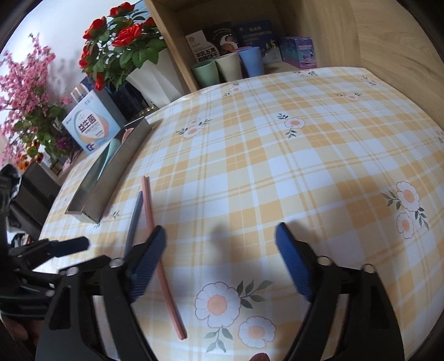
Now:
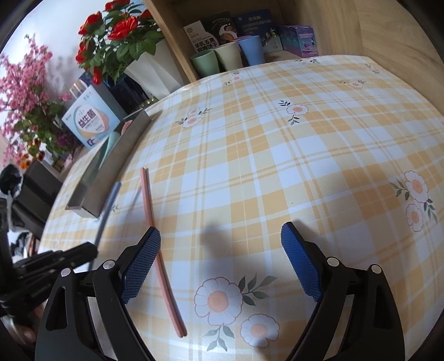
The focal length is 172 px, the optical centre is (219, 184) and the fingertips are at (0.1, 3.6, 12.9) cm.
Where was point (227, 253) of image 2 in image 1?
[226, 259]
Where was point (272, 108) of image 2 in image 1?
[270, 121]
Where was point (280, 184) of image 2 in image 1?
[276, 195]
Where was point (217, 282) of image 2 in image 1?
[216, 287]
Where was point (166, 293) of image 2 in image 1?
[167, 298]
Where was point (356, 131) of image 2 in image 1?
[350, 144]
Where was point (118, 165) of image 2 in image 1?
[118, 172]
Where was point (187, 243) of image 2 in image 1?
[188, 250]
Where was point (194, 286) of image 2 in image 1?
[194, 291]
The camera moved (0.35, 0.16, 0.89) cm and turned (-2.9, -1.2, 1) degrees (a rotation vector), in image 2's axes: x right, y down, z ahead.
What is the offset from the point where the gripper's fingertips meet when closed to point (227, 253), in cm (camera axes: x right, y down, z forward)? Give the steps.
Match in image 1: (226, 259)
Lens distortion: small
Without the rotation = (226, 259) rotated by (2.9, 1.2, -1) degrees = (231, 249)
Disparity in x = 231 - 227 = 4 px, too small to triangulate
Depth by eye ≈ 12.7 cm
Right of the camera ≈ 0.7 cm
Down from the camera ≈ 5.4 cm
Offset = (right, down, depth) - fingertips = (0.7, 5.4, 12.7) - (0.1, 3.6, 12.9) = (0.6, 1.8, -0.2) cm
Is that point where the fingertips would close? maybe
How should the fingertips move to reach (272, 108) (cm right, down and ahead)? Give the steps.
Match in image 1: (270, 121)
Lens distortion: too large to triangulate
Depth by eye ≈ 21.9 cm
Right of the camera ≈ 7.5 cm
Down from the camera ≈ -10.7 cm
Offset = (right, down, depth) - fingertips = (7.5, -10.7, 21.9) - (0.1, 3.6, 12.9) = (7.4, -14.3, 9.0) cm
Is that point where the fingertips would close? no
